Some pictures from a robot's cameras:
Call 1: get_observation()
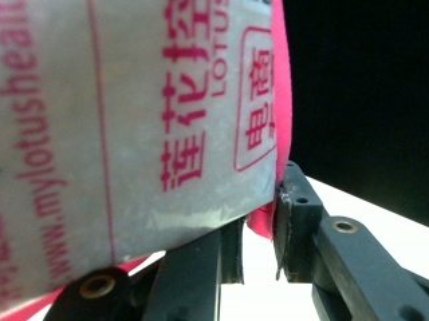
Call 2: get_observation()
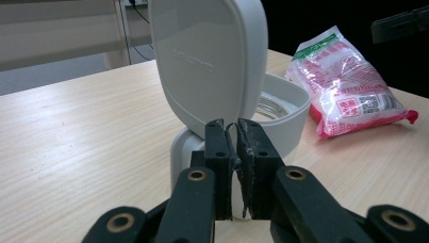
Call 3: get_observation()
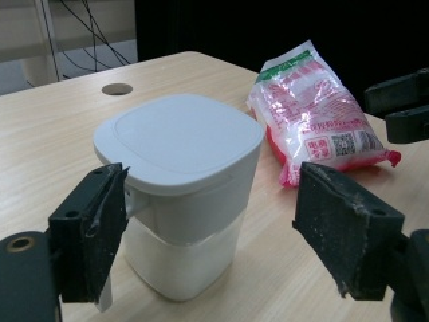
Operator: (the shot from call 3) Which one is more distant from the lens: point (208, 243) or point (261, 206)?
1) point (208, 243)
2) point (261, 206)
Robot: 2
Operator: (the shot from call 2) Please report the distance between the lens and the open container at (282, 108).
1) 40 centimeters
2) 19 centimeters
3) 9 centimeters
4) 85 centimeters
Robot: 2
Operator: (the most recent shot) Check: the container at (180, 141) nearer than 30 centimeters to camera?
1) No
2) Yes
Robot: 2
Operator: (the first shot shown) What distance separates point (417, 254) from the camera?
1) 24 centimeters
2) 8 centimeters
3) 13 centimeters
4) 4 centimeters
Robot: 1
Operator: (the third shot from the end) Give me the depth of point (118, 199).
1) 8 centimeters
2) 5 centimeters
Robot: 2
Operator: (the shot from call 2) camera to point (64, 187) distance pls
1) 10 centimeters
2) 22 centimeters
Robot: 2
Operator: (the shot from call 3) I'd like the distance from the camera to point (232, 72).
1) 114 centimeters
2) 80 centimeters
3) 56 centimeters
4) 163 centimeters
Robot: 3
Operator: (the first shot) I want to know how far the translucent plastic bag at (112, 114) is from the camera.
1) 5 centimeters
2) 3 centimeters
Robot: 1
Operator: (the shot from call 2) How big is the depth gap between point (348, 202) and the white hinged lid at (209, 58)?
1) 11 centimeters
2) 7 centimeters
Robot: 1
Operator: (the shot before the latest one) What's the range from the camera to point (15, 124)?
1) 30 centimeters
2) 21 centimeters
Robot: 1
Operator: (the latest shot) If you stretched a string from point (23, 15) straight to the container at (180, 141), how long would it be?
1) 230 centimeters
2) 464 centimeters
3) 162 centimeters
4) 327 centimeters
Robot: 3
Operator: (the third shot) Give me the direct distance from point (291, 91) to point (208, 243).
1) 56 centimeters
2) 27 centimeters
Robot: 2
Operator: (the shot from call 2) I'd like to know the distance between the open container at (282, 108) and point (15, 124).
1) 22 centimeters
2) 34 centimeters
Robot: 2
